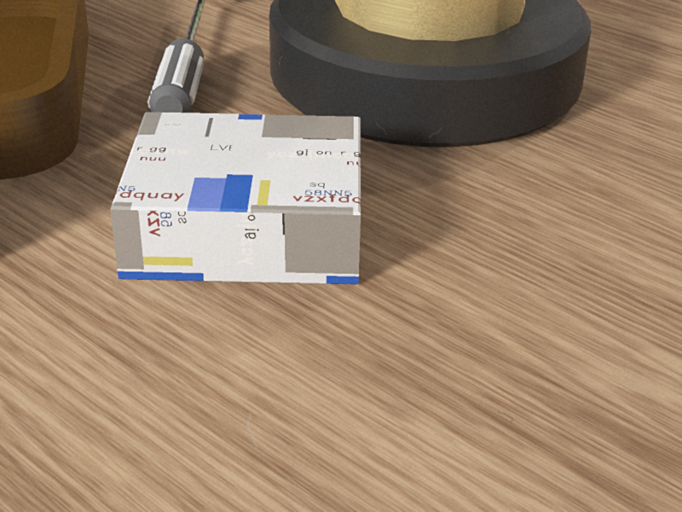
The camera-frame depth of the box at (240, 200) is 351 millimeters.
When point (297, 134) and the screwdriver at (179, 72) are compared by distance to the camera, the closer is point (297, 134).
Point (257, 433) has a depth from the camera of 302 millimeters.
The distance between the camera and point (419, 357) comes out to 331 millimeters.
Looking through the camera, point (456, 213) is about 400 millimeters away.
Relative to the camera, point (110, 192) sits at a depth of 408 millimeters.
